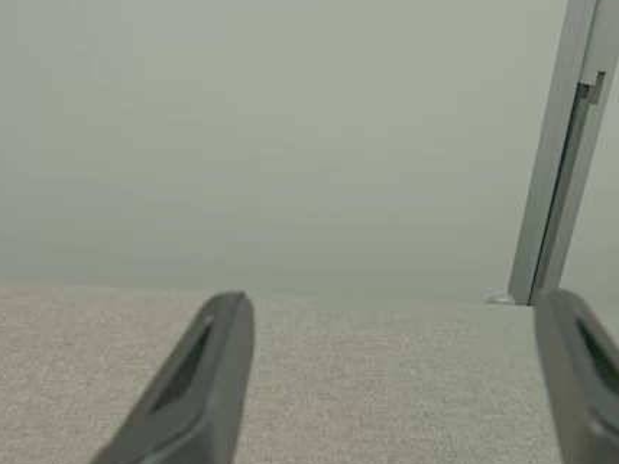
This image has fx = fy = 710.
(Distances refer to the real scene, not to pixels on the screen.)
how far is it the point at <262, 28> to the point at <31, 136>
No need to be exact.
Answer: roughly 238 millimeters
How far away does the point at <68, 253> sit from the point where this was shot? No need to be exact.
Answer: roughly 747 millimeters
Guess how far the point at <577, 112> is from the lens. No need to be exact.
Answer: roughly 711 millimeters
